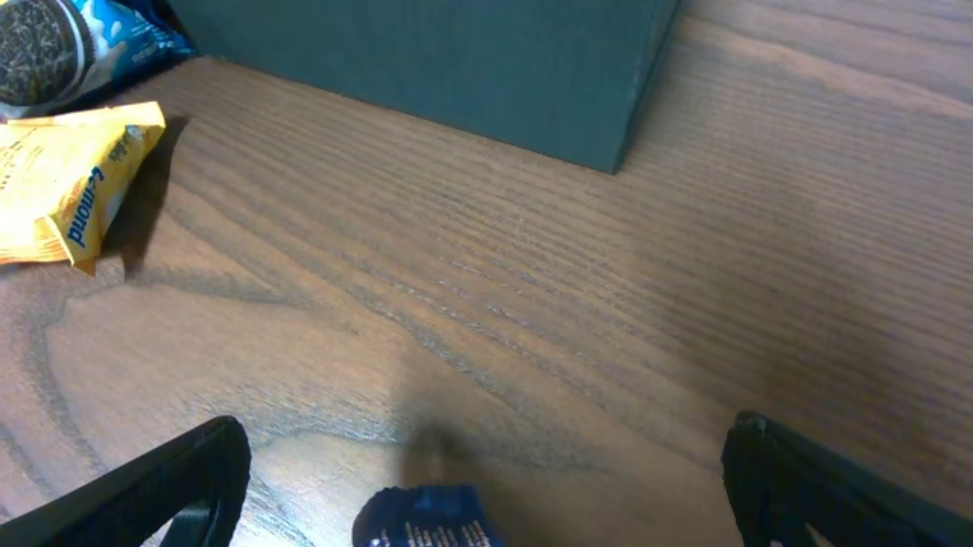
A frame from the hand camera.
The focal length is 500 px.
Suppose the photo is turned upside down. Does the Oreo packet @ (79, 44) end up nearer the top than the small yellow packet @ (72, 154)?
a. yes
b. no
b

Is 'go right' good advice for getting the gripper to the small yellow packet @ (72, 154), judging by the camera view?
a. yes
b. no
b

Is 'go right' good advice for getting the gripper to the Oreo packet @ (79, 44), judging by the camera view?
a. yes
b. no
b

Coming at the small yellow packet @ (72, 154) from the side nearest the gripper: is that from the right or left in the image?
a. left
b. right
b

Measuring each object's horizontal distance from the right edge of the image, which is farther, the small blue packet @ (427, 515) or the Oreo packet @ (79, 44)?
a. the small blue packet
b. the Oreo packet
b

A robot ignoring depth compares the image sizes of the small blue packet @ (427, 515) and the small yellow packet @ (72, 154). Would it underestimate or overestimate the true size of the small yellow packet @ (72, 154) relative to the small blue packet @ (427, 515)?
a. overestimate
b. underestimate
b

